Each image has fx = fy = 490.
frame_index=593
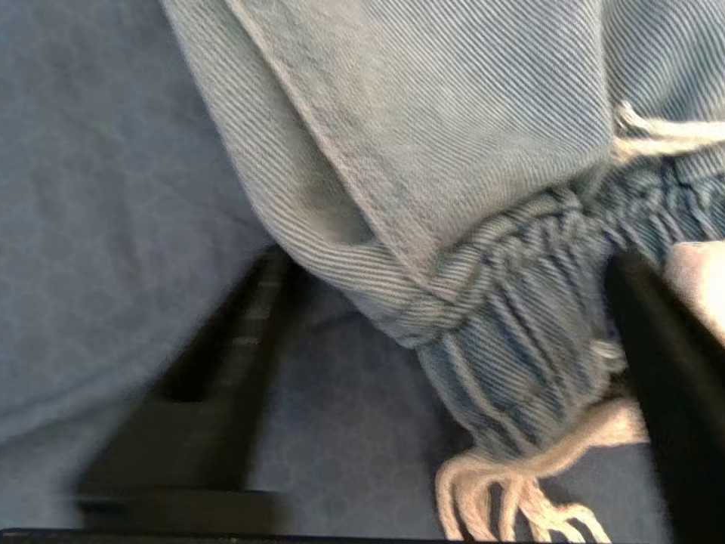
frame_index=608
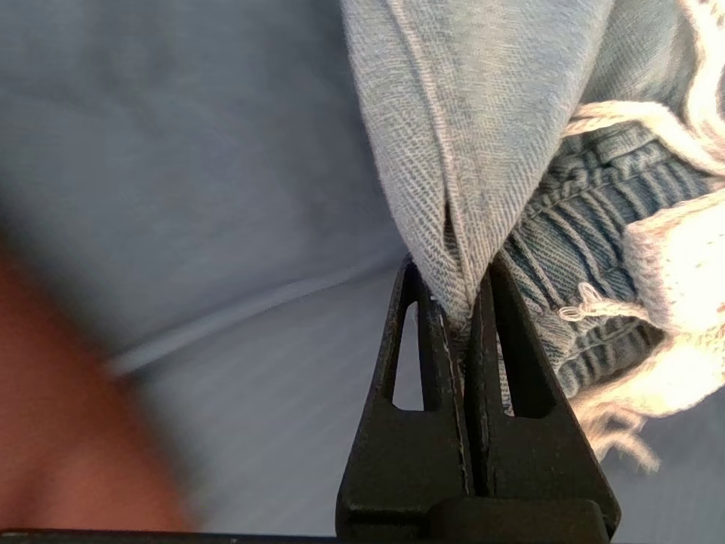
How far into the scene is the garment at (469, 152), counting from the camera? 11 centimeters
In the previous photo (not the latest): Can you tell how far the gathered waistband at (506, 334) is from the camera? 10 centimeters
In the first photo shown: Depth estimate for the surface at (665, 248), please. 10 centimeters
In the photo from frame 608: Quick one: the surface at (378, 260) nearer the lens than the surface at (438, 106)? no
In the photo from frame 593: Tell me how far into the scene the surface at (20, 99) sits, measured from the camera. 11 centimeters
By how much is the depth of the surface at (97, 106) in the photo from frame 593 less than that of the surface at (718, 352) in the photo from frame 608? 2 centimeters
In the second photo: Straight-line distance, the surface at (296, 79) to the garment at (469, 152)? 8 centimeters
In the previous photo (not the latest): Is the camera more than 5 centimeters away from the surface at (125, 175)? yes
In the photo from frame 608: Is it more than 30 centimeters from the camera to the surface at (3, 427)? no
